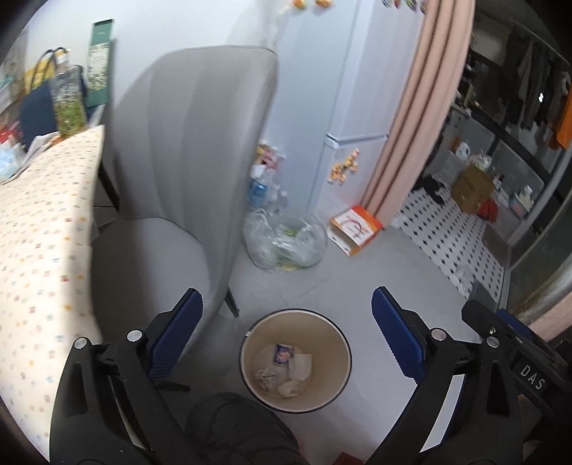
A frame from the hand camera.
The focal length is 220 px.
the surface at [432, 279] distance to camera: 43.7 inches.
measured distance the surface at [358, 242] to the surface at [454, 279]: 32.3 inches.
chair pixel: [186, 172]
